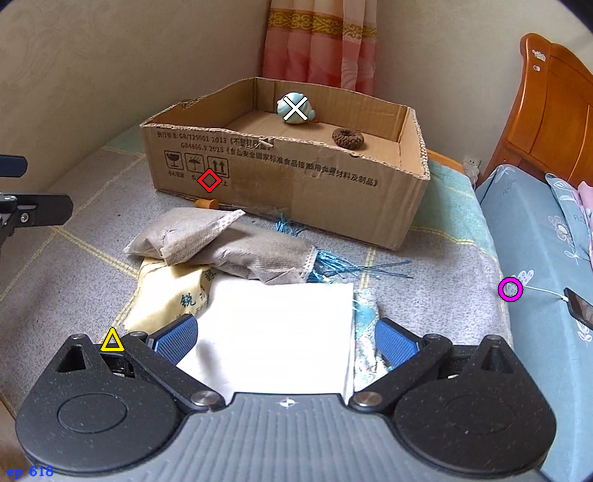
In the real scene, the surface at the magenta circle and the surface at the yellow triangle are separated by 83cm, point to point.
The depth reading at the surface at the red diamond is 23cm.
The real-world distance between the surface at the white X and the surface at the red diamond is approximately 19cm.
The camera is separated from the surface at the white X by 34cm.
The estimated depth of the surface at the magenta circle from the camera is 56cm.
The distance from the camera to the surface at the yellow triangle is 16cm.
